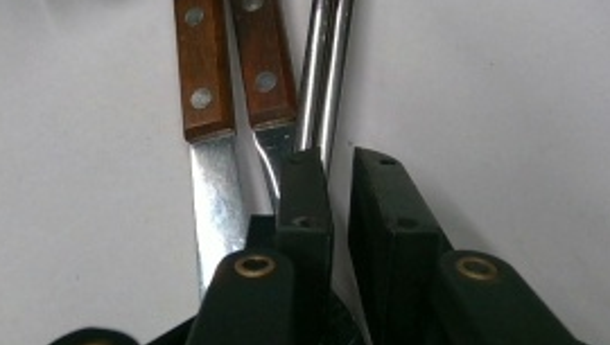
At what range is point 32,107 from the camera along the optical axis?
0.153 m

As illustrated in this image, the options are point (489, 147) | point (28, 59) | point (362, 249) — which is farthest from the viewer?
point (28, 59)

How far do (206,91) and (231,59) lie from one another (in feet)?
0.058

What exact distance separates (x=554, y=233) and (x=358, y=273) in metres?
0.056

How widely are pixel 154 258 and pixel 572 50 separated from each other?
12.2 cm

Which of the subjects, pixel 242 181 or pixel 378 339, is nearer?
pixel 378 339

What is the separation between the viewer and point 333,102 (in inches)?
5.10

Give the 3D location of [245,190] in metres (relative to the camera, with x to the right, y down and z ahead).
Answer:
(-0.016, 0.005, 0.129)

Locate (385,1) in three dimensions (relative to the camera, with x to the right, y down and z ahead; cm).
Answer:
(2.4, -5.1, 14.4)

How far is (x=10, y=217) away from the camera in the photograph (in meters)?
0.141

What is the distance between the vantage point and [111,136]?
14.4cm

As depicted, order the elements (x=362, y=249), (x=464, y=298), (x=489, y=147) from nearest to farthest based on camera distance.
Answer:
(x=464, y=298) → (x=362, y=249) → (x=489, y=147)

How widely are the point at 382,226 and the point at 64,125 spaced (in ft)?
0.379

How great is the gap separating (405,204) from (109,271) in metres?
0.088

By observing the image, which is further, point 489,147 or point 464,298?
point 489,147

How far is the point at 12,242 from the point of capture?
0.452 feet

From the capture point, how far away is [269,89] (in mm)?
129

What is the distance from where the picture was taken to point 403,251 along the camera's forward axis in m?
0.071

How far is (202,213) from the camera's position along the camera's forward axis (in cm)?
12.9

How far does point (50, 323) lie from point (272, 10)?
0.103 m

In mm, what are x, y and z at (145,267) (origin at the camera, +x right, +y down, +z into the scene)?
(-42, 25, 129)

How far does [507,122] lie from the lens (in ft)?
0.413
